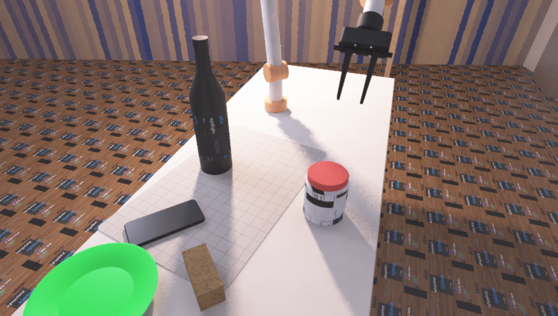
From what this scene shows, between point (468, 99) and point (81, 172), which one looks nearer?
point (81, 172)

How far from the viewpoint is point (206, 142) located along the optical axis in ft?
2.318

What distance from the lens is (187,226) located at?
2.048 feet

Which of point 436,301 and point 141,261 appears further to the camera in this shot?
point 436,301

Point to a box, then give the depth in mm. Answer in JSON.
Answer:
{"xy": [203, 276], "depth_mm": 497}

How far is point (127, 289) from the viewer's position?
1.702ft

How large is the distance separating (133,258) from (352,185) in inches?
18.24

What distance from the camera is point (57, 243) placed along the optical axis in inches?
54.03

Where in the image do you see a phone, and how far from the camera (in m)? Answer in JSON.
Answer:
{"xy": [164, 223], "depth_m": 0.627}

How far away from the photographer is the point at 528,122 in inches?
87.92

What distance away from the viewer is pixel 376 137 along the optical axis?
2.944 feet

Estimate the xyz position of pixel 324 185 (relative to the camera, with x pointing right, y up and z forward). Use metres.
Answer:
(0.080, -0.048, 0.577)

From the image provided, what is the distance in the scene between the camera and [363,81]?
1.207 metres

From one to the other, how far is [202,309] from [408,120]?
206.9 cm

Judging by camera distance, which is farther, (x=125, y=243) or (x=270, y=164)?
(x=270, y=164)

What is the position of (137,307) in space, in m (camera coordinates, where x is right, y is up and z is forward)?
(-0.210, -0.222, 0.486)

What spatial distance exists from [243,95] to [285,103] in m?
0.179

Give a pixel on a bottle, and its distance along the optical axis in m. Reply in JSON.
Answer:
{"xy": [209, 113], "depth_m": 0.665}

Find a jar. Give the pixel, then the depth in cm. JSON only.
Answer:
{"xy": [326, 193], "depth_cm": 58.5}

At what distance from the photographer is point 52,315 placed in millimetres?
482

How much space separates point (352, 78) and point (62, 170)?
1.592 metres
